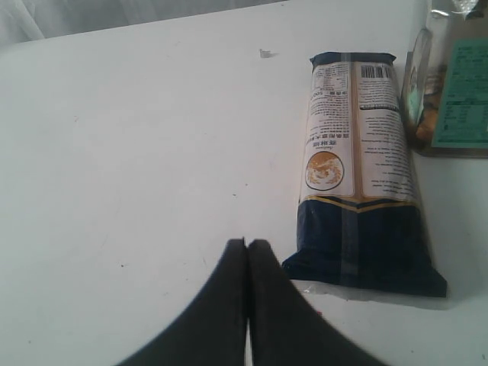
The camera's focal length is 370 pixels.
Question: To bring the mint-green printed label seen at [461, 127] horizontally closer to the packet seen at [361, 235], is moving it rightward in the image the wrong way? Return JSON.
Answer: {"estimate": "yes"}

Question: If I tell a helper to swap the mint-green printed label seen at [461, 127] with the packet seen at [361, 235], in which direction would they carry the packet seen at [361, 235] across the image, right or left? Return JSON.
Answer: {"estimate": "right"}

